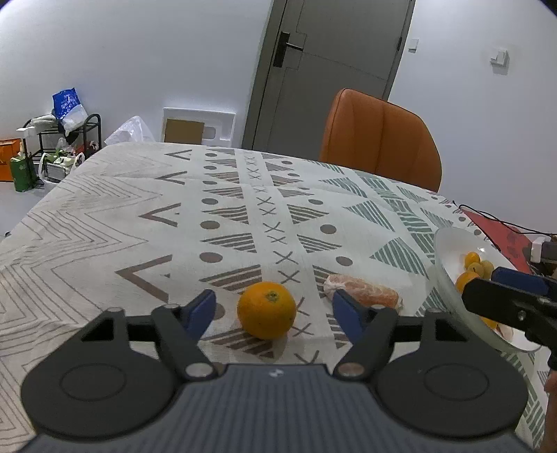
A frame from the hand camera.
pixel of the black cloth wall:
not in the image
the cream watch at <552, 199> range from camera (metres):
no cream watch in this image
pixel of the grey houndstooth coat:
not found
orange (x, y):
<266, 310>
